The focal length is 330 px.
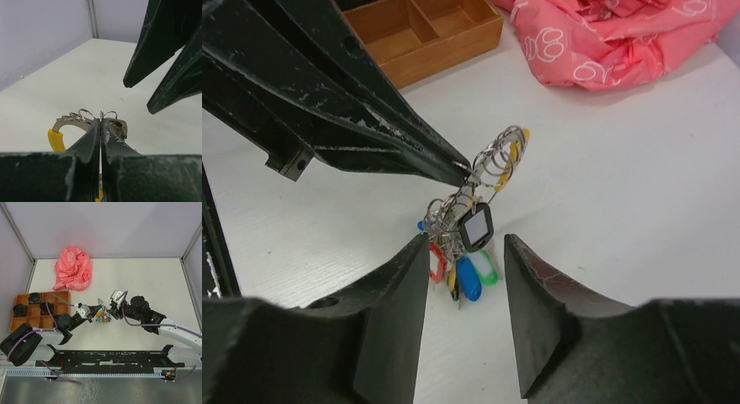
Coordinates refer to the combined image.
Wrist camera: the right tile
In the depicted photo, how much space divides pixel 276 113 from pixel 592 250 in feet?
1.025

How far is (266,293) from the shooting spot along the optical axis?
0.988 ft

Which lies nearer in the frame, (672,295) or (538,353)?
(538,353)

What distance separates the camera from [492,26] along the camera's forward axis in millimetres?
399

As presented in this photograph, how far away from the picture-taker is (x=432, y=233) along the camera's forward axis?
203mm

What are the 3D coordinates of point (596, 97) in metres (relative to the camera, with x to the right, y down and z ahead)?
(0.165, -0.138, 0.428)

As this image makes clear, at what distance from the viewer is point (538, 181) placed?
374mm

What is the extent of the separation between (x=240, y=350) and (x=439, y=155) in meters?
0.134

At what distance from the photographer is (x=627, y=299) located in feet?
1.098

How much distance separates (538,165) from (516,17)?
0.663 ft

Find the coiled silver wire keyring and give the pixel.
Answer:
(496, 164)

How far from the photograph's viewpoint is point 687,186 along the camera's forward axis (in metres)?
0.393

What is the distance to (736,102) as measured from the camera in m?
0.452

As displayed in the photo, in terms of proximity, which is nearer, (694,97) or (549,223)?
(549,223)

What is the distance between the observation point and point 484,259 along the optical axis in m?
0.329

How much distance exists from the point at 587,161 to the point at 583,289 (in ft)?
1.087

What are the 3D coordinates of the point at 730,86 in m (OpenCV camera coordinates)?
(0.370, -0.165, 0.462)

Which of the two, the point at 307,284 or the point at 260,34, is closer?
the point at 260,34
